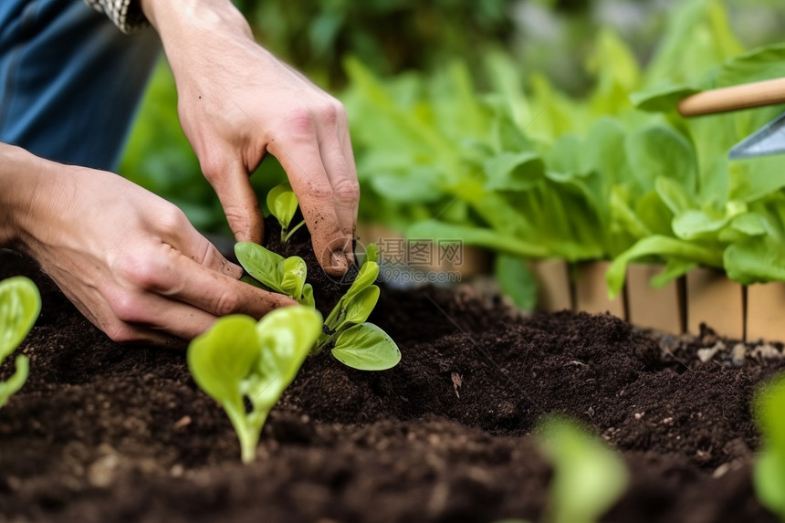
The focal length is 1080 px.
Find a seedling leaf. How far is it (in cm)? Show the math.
Pixel: (253, 365)
Endpoints: (224, 407), (291, 307)
Size in pixels = sqrt((291 - 224)^2 + (407 - 307)^2) = 120 px
Real size: about 5.3 cm
Distance from the camera = focal length * real size / size in pixels = 1080 * 5.3 / 120 = 47.7 cm
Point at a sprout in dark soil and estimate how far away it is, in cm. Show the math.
Pixel: (344, 313)
Endpoints: (242, 242), (399, 359)
Size in pixels = sqrt((399 - 242)^2 + (359 - 242)^2) = 196 px
Real size: about 10.4 cm
Distance from the camera = focal length * real size / size in pixels = 1080 * 10.4 / 196 = 57.3 cm
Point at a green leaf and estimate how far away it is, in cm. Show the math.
Pixel: (477, 238)
Endpoints: (412, 225), (549, 253)
Size in pixels = sqrt((549 - 412)^2 + (253 - 225)^2) = 140 px
Real size: about 10.9 cm
Distance from the camera = focal length * real size / size in pixels = 1080 * 10.9 / 140 = 84.1 cm
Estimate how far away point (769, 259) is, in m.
0.663
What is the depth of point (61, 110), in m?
0.901
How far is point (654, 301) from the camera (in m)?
0.765
